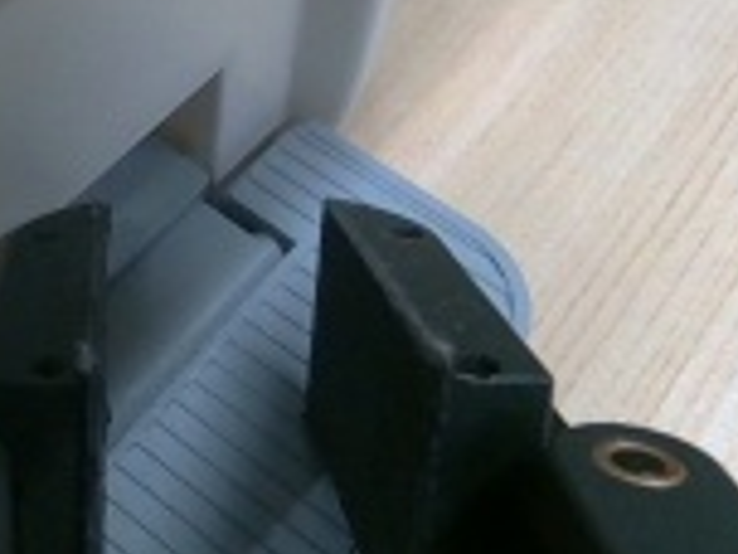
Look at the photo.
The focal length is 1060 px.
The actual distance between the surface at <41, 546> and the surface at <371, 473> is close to 27mm.
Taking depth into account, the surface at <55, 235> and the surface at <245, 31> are 26mm apart.
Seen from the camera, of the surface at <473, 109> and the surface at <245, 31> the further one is the surface at <473, 109>.
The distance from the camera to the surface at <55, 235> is 86mm.
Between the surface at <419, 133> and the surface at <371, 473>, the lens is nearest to the surface at <371, 473>.
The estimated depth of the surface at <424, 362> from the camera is 75mm.
